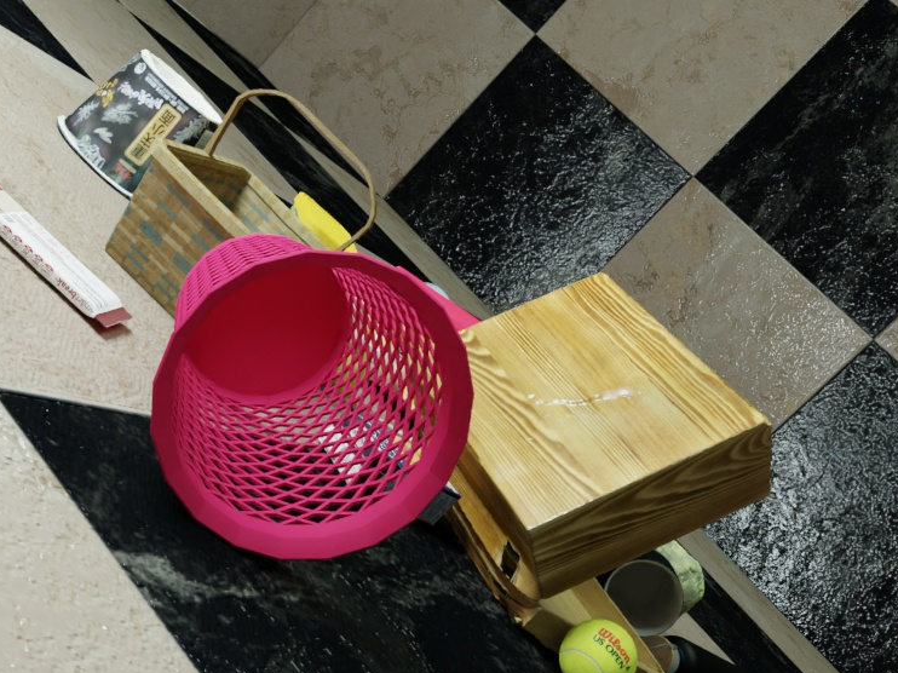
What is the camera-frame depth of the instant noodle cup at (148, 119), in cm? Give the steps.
Opposite edges: (87, 165), (190, 81)
Actual span across the line of sight ~ 13.2 cm
Apparent span = sqrt((190 - 87)**2 + (165 - 81)**2) = 133 px
Focal length ~ 1110 px
Depth = focal length * actual span / apparent span = 1110 * 13.2 / 133 = 110.2 cm
